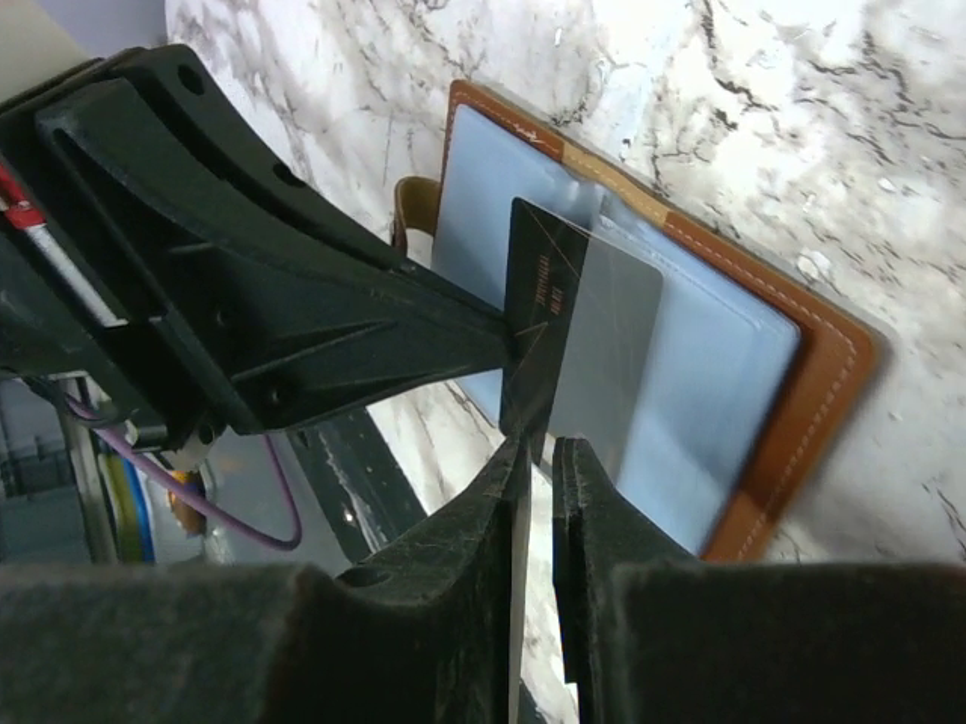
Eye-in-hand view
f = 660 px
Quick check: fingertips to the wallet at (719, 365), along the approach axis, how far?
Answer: 15 millimeters
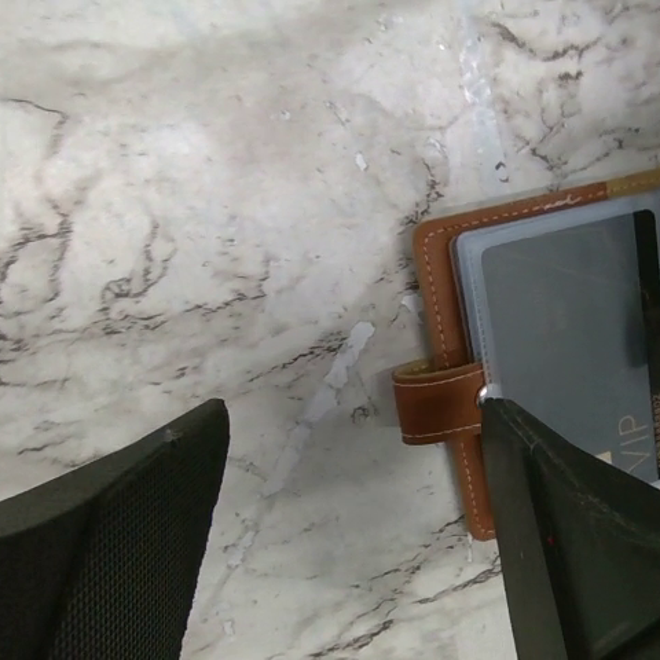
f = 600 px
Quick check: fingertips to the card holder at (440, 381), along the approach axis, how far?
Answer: 20 millimeters
